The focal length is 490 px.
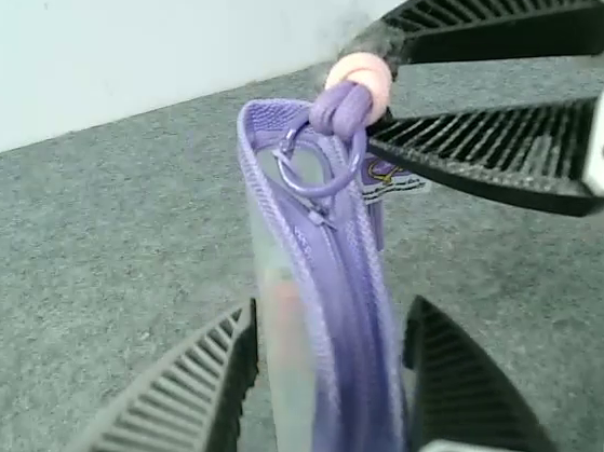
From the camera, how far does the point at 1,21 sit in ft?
1.43

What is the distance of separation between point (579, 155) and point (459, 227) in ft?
1.07

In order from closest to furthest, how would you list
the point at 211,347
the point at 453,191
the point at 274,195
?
1. the point at 211,347
2. the point at 274,195
3. the point at 453,191

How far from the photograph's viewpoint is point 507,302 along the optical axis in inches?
14.42

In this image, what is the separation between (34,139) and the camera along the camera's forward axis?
51.5 centimetres

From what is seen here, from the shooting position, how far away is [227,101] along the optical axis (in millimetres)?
569

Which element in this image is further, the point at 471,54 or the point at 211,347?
the point at 471,54

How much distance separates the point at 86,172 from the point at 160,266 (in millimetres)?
156

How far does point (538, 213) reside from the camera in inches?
17.05

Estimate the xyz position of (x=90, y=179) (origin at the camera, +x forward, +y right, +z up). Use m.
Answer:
(0.472, -0.205, 0.045)

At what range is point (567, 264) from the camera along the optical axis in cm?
39.2

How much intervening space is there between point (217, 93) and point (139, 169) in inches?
6.12

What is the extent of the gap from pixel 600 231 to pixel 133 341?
38.6 cm

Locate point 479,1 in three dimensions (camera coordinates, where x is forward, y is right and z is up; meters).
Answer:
(0.125, 0.045, 0.057)

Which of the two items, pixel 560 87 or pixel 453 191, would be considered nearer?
pixel 453 191

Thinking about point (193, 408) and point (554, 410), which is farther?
point (554, 410)

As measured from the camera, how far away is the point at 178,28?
1.705 feet

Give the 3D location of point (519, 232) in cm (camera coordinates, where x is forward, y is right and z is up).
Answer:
(41.6, 18.3, -0.6)

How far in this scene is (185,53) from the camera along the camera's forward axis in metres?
0.54

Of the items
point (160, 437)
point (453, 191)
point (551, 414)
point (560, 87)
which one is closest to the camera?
point (160, 437)

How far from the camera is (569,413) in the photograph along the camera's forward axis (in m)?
0.31

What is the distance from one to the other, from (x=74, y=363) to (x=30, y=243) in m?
0.14

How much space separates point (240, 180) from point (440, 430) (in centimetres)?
40.2
